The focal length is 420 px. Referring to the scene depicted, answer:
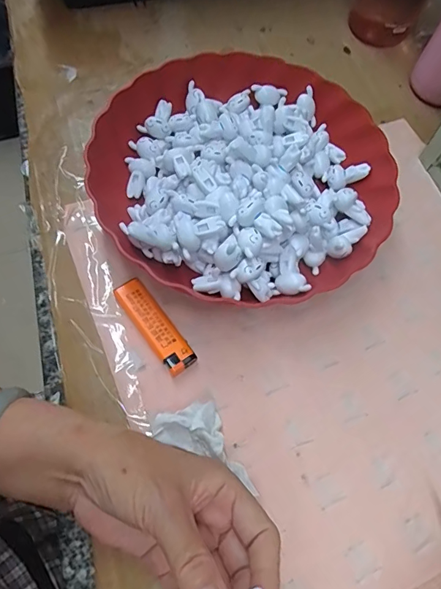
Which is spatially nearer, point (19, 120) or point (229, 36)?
point (19, 120)

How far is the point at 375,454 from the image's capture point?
30.1 cm

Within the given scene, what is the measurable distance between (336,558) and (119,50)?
503 mm

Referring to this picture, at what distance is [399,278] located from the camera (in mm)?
364

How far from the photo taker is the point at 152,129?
38.4cm

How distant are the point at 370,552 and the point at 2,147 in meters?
1.421

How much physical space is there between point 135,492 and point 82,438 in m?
0.049

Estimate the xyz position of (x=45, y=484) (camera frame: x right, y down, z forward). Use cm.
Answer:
(-10.3, 11.1, 24.9)

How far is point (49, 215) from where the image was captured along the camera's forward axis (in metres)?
0.361

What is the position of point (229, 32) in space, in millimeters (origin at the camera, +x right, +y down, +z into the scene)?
(11, -304, 492)

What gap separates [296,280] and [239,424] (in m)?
0.113

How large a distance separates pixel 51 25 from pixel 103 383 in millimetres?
413

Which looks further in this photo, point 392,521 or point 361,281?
point 361,281

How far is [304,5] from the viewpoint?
51.8 centimetres

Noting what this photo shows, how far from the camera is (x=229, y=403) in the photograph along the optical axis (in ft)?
1.012

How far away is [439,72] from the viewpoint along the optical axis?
42.1 cm

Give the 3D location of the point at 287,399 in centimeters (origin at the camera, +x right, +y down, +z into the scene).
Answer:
(4.9, 7.7, 31.2)

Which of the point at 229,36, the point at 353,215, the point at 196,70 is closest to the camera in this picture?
the point at 353,215

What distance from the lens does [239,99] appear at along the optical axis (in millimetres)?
406

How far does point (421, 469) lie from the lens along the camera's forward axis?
0.300 meters

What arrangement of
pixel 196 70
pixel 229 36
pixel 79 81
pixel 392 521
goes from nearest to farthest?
pixel 392 521 < pixel 196 70 < pixel 79 81 < pixel 229 36

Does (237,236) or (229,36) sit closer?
(237,236)

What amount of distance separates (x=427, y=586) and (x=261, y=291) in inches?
8.64
